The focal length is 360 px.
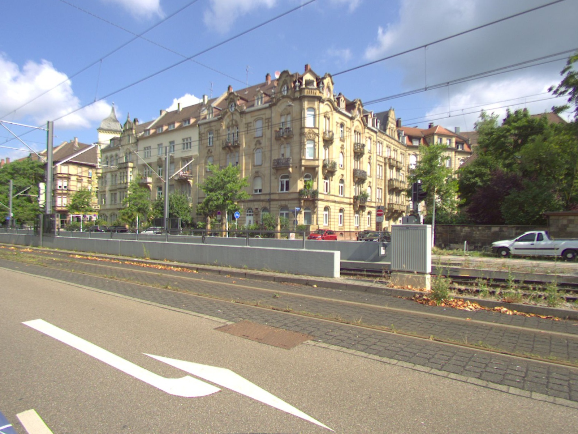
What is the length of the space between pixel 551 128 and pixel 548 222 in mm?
9605

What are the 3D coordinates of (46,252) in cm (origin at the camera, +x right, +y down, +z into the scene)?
(-1219, 176, 1720)

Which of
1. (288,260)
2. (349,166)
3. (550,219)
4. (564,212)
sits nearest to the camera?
(288,260)

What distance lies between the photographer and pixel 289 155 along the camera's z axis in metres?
42.9

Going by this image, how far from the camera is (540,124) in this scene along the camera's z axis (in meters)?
31.0

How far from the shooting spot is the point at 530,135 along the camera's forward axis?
31.2 m

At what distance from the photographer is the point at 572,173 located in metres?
32.2

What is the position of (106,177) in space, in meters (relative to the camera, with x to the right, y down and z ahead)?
(-35.20, -7.44, 66.96)

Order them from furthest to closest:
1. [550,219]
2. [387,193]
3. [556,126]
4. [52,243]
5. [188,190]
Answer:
1. [387,193]
2. [188,190]
3. [556,126]
4. [550,219]
5. [52,243]

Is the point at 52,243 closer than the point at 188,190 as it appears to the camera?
Yes

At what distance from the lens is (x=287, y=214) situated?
4329 centimetres

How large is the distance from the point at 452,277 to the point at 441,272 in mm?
221

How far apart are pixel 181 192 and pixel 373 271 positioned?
44.4m

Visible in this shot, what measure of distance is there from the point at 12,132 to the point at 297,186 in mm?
28511

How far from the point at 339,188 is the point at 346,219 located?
4.22m

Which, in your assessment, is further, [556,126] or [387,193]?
[387,193]

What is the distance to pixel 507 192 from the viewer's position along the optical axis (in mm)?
28728

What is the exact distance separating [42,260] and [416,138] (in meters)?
67.1

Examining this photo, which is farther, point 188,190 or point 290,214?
point 188,190

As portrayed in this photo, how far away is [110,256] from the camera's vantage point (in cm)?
1427

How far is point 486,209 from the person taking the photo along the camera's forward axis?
30556 millimetres

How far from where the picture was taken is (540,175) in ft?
99.4

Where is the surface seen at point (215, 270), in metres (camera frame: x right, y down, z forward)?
(-2.17, 1.52, 10.44)
